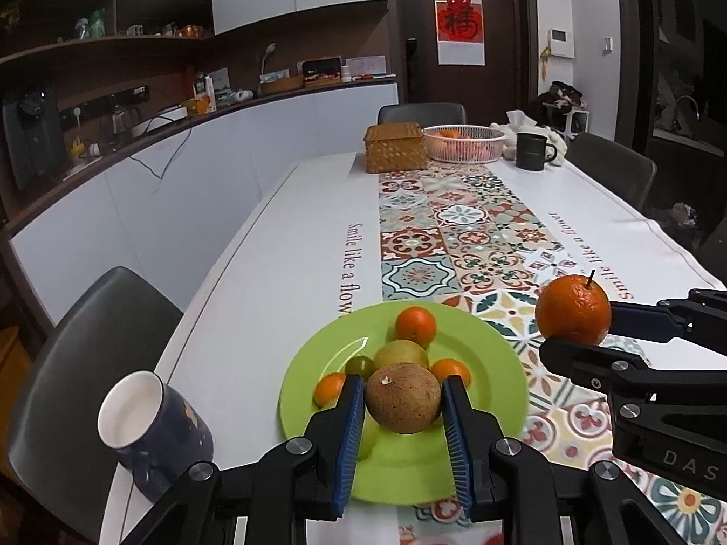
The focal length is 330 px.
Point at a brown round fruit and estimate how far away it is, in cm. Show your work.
Position in the image: (402, 395)
Edges: (402, 363), (402, 434)
Size in the image = 434 - 363 = 71 px
Physical size ≈ 2.6 cm
Depth = focal length · physical size / size in the image = 330 · 2.6 / 71 = 12.1 cm
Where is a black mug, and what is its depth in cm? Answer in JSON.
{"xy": [530, 144], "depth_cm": 77.2}
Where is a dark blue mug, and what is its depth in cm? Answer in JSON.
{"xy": [153, 429], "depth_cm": 17.6}
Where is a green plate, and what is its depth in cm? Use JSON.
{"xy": [407, 470], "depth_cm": 22.6}
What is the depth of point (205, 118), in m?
1.125
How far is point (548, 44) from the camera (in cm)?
157.0
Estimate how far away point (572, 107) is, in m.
1.617
